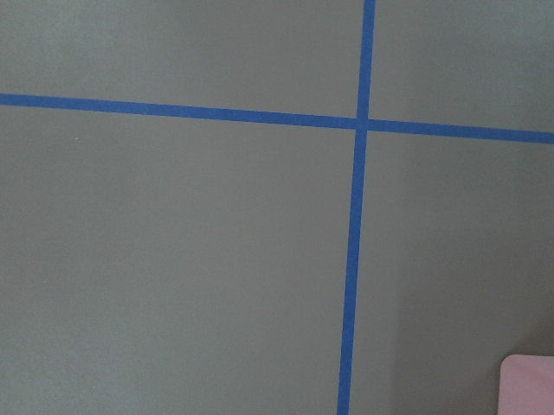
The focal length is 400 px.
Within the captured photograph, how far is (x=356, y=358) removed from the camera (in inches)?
13.59

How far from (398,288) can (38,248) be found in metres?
0.31

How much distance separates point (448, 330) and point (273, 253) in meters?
0.16

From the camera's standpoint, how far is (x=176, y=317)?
0.34 meters

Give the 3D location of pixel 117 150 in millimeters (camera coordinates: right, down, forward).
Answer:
(-138, -52, 348)

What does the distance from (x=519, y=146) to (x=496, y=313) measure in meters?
0.15

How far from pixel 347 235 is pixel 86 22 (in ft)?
0.96

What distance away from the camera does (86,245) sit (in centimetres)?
34.6

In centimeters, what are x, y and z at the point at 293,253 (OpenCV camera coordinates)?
(1.4, 3.8, 34.7)

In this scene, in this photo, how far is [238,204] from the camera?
347 millimetres

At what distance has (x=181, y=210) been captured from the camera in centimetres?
34.7

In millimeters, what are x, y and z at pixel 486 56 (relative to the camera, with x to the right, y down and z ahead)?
(183, -134, 350)

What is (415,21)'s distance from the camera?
350mm

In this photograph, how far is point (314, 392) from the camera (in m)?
0.34

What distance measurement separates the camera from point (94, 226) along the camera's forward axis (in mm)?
346

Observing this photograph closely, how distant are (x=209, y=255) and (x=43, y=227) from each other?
0.473 feet

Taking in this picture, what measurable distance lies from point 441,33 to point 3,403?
19.54 inches

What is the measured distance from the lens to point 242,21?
0.35 metres
